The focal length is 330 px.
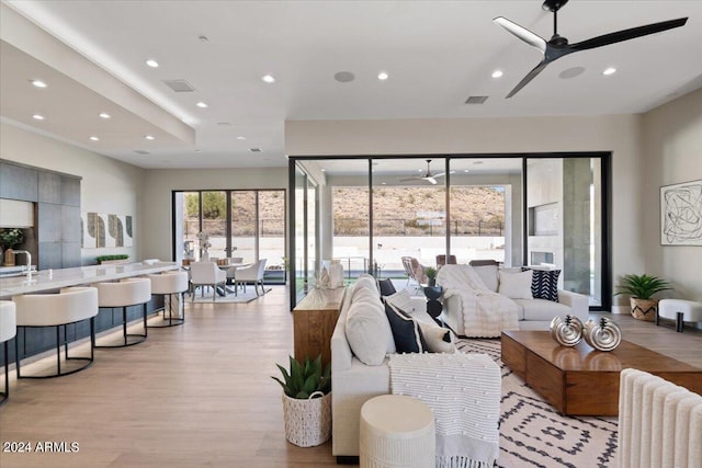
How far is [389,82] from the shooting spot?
436 cm

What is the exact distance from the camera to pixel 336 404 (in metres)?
1.92

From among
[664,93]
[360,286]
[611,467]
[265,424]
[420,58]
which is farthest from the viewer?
[664,93]

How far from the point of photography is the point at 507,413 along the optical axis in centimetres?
247

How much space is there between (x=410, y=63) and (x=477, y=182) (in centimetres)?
301

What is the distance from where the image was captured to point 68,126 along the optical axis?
194 inches

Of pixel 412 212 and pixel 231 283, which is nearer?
pixel 412 212

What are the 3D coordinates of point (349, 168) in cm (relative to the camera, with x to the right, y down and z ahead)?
(-3, -121, 612)

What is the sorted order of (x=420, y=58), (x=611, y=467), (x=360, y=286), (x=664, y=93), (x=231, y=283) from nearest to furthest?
(x=611, y=467)
(x=360, y=286)
(x=420, y=58)
(x=664, y=93)
(x=231, y=283)

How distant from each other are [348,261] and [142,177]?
22.6 ft

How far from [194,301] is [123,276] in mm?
2789

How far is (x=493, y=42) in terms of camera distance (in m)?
3.44

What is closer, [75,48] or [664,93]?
[75,48]

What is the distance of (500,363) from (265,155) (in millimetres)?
6762

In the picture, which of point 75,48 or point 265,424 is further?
point 75,48

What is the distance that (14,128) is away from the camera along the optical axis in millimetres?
5754

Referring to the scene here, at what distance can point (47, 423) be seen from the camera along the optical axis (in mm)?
2395

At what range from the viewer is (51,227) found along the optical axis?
6.33m

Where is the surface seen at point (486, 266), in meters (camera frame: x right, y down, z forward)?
(2.00, 0.49, 4.91)

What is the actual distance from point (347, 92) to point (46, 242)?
624cm

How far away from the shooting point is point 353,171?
6121mm

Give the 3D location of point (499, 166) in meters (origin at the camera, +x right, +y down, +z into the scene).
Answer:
(2.72, -1.24, 6.08)

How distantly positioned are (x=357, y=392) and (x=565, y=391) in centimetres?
161
